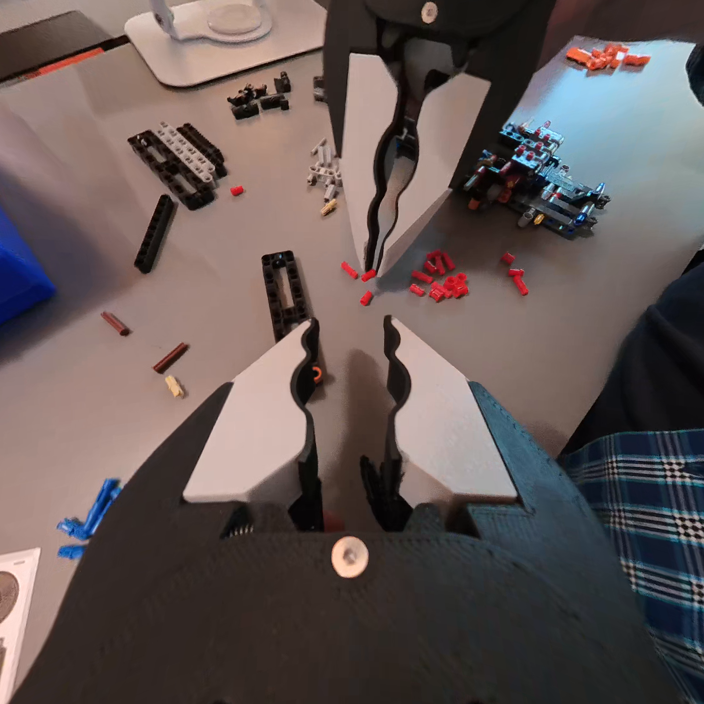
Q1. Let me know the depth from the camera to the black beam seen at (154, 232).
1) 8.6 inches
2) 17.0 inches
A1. 1

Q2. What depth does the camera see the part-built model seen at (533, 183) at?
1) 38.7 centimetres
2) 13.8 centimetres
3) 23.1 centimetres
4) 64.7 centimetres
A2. 3

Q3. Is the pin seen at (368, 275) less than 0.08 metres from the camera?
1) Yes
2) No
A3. 2

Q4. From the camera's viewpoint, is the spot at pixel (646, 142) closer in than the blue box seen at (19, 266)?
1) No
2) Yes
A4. 1

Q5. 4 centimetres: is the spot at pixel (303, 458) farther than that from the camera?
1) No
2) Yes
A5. 2

